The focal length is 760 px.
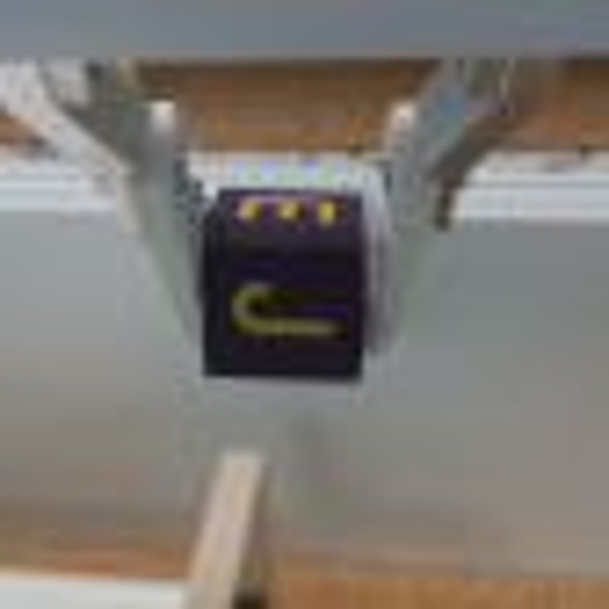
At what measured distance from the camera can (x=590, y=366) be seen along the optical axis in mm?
329

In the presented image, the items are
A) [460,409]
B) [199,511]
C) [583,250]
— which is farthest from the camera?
[199,511]

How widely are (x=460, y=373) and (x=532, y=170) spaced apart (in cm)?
9.3

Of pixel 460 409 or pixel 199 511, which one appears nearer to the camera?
pixel 460 409

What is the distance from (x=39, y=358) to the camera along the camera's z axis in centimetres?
36.4

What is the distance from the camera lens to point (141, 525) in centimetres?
43.8

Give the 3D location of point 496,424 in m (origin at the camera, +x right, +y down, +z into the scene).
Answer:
(0.086, 0.055, 0.356)

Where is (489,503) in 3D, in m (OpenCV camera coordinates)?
(0.090, 0.101, 0.391)

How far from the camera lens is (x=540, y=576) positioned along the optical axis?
1.377ft

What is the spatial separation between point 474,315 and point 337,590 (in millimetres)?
192

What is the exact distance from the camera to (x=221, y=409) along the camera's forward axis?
37.1 cm

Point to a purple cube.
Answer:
(286, 308)

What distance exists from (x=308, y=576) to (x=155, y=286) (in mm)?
201

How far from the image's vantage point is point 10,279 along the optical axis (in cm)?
33.6

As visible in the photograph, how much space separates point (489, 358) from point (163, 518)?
0.697 feet

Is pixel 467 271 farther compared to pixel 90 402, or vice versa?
pixel 90 402

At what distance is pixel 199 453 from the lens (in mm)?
393

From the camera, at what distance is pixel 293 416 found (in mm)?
369
